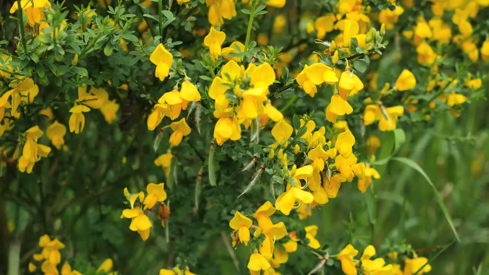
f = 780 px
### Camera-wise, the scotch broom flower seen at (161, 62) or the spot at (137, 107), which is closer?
Should be the scotch broom flower seen at (161, 62).

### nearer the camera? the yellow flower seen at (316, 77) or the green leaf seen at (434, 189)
The yellow flower is closer to the camera.

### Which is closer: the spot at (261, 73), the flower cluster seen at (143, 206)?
The spot at (261, 73) is closer.

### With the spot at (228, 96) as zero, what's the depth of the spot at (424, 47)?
179 mm, approximately.

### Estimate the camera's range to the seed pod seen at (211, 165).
Estimated at 496 mm.

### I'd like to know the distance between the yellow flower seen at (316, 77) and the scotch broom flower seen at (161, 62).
Close to 93 mm.

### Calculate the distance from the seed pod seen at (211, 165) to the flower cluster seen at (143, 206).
~72 mm

